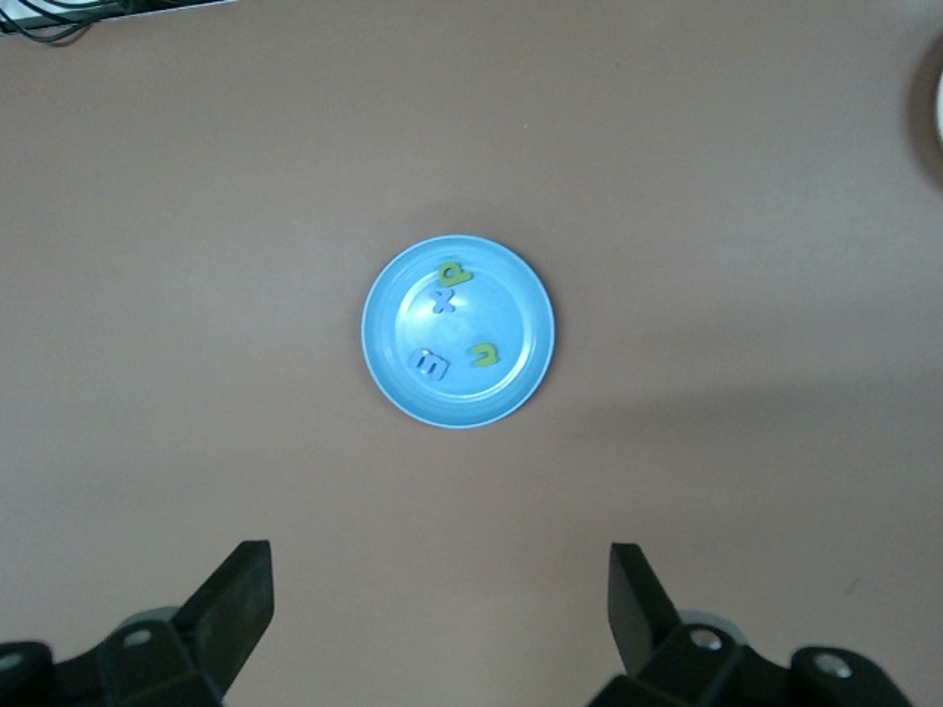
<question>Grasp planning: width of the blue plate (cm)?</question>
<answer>about 19.9 cm</answer>
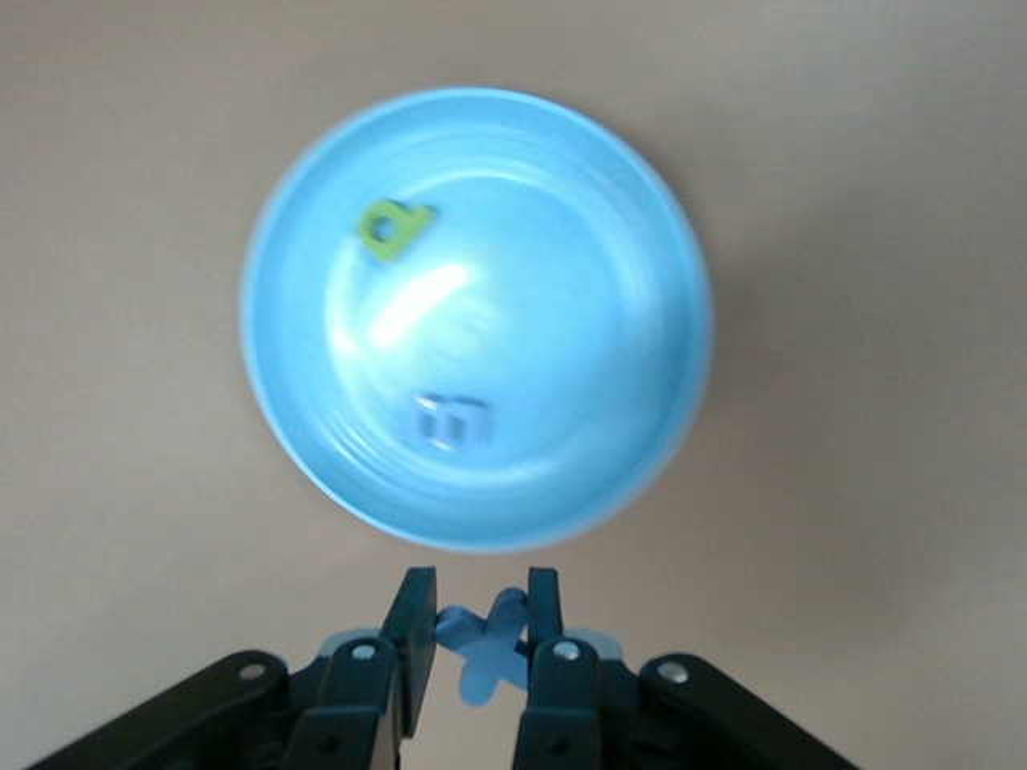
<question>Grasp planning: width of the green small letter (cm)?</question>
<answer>about 2.5 cm</answer>
